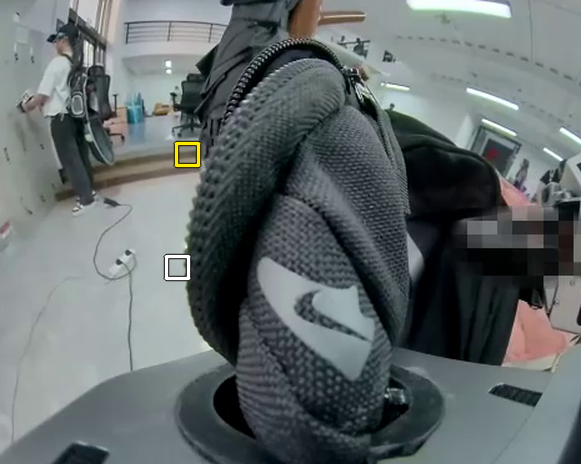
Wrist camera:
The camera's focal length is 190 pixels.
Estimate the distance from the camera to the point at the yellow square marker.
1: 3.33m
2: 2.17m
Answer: 2
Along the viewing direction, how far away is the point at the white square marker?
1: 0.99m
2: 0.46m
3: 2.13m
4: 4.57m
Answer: 1
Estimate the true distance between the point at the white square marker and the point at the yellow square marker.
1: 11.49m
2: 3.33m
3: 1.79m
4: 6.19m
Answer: 3
